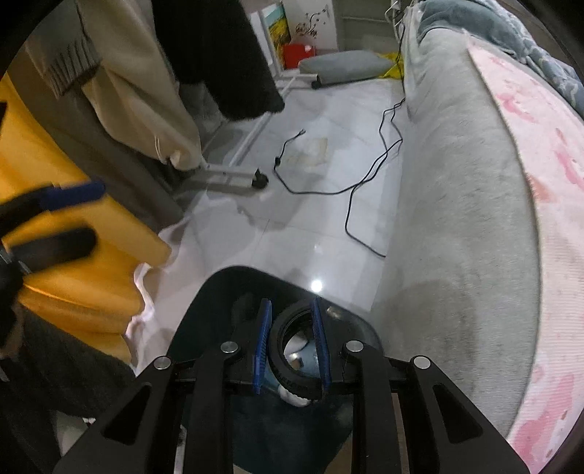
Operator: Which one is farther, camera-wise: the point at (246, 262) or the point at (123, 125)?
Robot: The point at (246, 262)
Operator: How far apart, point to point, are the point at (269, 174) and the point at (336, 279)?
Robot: Approximately 15.0 inches
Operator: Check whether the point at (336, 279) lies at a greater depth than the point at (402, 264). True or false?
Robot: True
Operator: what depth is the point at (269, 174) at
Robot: Approximately 26.5 inches
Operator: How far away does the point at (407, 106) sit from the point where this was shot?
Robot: Approximately 19.8 inches
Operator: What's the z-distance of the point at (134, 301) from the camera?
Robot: Approximately 20.5 inches
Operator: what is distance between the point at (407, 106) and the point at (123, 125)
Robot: Approximately 28.2 inches
